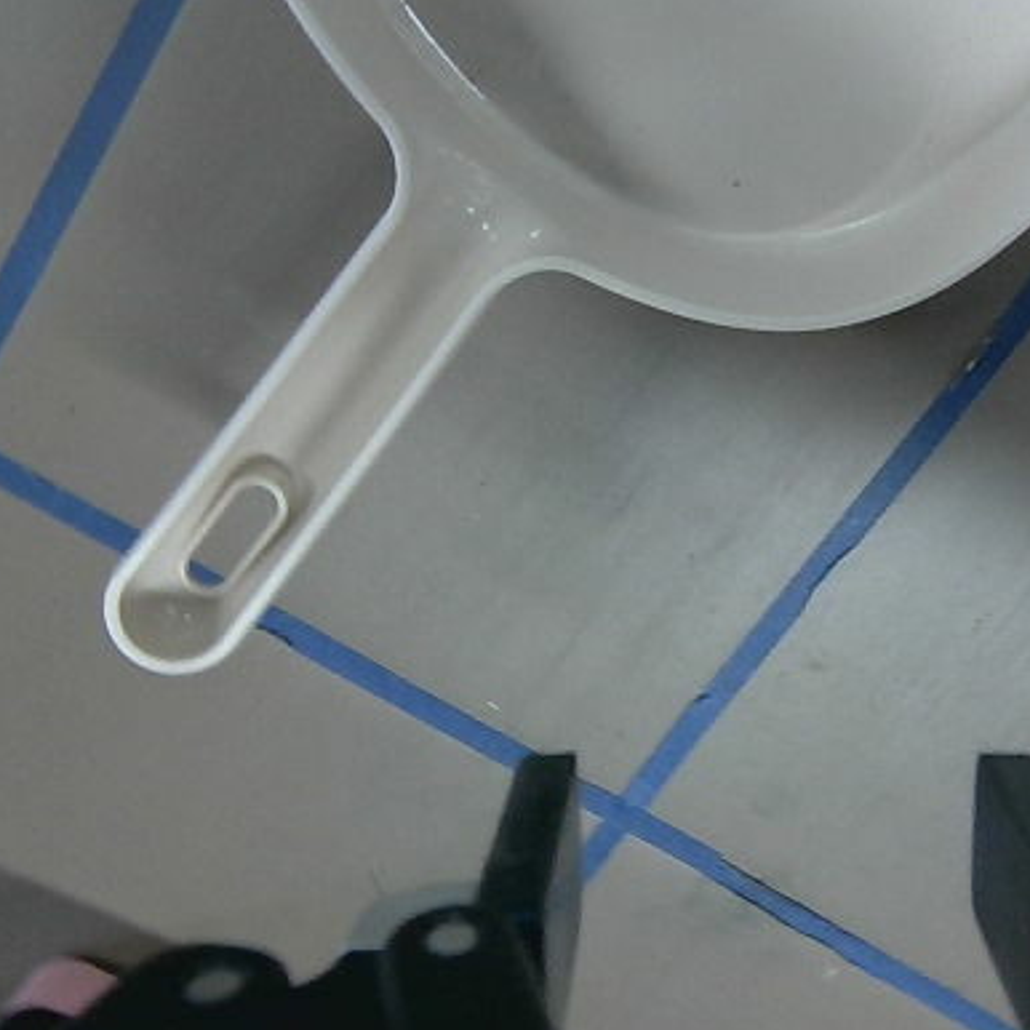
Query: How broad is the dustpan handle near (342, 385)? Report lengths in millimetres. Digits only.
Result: 31
